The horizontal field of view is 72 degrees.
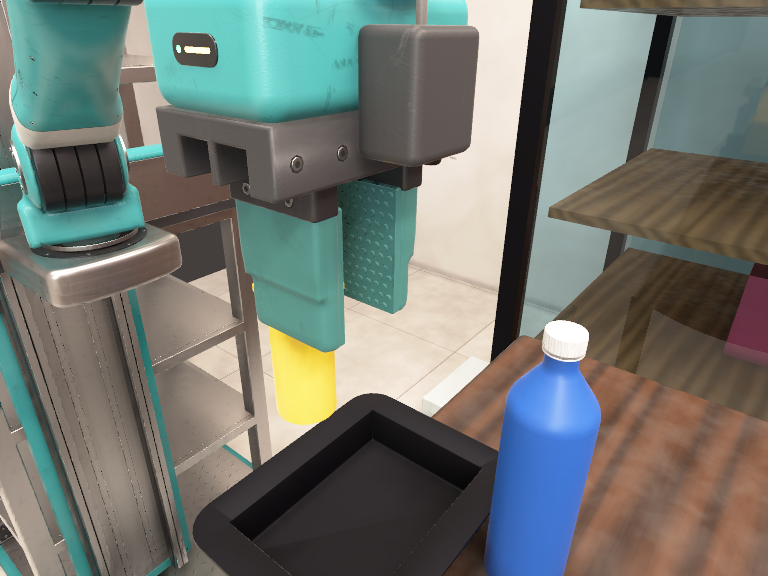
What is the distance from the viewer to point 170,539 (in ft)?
3.709

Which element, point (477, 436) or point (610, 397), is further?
point (610, 397)

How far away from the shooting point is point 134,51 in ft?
11.237

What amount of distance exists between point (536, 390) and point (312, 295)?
282 millimetres

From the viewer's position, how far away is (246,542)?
485mm

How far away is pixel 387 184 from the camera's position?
0.645ft

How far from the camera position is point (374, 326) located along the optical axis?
243.2 centimetres

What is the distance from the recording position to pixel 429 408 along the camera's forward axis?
1842 millimetres

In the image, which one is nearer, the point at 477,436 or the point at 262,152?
the point at 262,152

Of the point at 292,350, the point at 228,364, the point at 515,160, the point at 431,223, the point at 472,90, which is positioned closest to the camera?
the point at 472,90

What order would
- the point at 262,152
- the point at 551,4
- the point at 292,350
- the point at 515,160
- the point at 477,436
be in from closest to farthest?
the point at 262,152
the point at 292,350
the point at 477,436
the point at 551,4
the point at 515,160

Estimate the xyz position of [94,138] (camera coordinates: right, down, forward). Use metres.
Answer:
(-0.327, -0.169, 0.602)

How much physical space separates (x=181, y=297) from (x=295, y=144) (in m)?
1.208

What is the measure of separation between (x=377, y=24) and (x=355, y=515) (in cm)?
53.0

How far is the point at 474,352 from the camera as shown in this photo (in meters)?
2.247

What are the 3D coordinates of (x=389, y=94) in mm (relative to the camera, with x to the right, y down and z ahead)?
(1, -52, 143)

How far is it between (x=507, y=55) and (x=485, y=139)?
0.372 m

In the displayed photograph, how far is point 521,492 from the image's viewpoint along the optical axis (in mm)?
433

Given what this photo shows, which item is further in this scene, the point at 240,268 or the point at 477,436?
the point at 240,268

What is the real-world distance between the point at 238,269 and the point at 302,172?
39.43 inches

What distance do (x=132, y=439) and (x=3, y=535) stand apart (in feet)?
1.766

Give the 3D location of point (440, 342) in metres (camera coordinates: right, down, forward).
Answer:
(0.246, 0.237, 2.315)

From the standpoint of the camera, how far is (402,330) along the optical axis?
240.2cm
